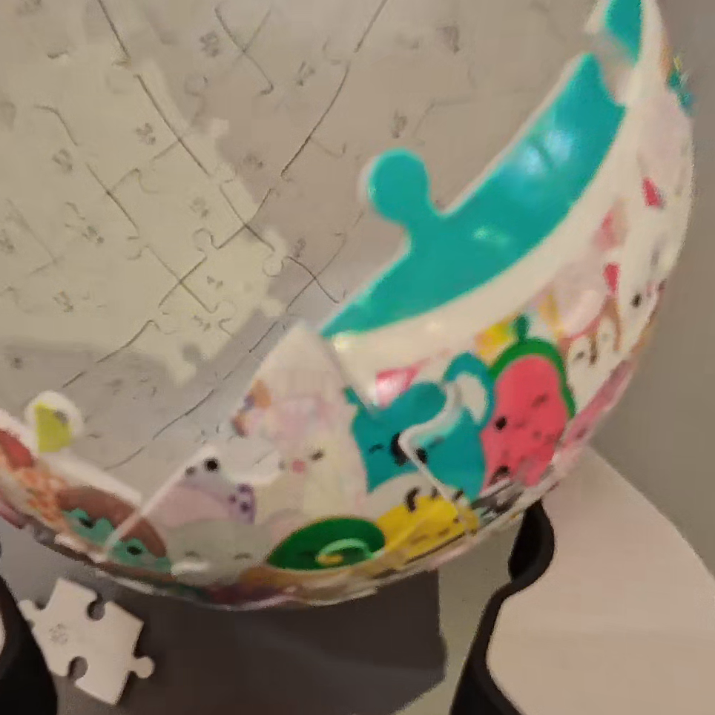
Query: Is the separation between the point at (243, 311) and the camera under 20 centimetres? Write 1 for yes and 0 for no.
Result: 1
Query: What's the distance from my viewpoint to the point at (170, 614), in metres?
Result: 0.15 metres
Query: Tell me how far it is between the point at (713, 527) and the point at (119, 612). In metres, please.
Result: 0.17 metres
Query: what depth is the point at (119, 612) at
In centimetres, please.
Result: 15 centimetres
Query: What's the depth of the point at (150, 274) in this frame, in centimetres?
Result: 10 centimetres
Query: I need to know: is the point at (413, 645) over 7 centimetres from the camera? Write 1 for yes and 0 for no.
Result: 1
